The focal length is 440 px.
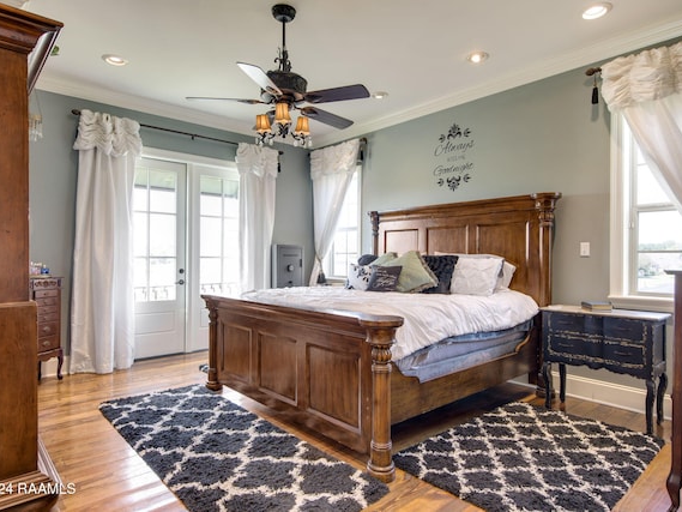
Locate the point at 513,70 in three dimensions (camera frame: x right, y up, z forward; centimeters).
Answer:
(149, 160, 374)

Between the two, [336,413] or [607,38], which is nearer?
[336,413]

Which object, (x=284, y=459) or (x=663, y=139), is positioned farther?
(x=663, y=139)

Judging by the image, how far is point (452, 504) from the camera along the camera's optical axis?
1.95 meters

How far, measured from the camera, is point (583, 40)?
3203 millimetres

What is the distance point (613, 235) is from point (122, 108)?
185 inches

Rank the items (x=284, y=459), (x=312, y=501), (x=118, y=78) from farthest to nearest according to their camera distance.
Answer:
(x=118, y=78) → (x=284, y=459) → (x=312, y=501)

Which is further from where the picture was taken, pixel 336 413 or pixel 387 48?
pixel 387 48

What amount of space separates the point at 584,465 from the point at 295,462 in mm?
1514

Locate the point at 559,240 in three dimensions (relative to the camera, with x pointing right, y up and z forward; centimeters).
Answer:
(180, 13, 357)

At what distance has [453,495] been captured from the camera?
2.01 m

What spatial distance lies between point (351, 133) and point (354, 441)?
160 inches

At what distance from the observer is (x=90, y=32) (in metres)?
3.25

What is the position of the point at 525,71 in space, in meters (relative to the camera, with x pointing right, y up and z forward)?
(1.58, 1.58, 3.71)

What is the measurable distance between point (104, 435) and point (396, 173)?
370cm

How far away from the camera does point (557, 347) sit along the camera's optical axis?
10.2 ft

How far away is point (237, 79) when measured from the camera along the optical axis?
4.05 metres

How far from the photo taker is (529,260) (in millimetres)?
3631

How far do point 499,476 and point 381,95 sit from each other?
11.5 feet

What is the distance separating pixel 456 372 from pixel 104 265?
135 inches

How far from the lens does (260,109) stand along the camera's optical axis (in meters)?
4.92

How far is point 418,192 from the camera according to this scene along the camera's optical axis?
474 cm

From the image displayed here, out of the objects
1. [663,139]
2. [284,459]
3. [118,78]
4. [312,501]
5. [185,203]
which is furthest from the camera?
[185,203]
